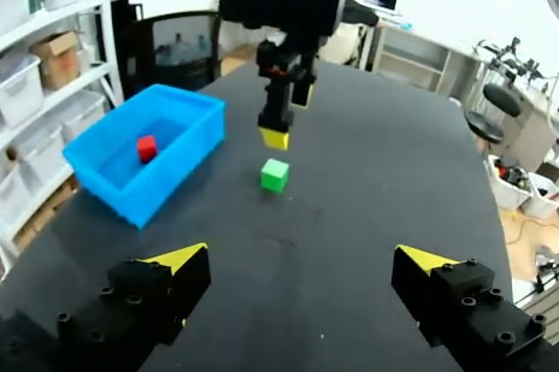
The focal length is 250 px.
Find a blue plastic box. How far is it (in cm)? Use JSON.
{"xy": [184, 119], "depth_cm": 42.2}
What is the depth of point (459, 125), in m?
0.617
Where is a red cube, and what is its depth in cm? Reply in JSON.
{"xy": [147, 143], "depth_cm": 33.9}
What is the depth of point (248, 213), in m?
0.314
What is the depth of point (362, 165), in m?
0.423
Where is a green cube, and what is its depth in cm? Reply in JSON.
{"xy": [275, 170], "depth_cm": 34.2}
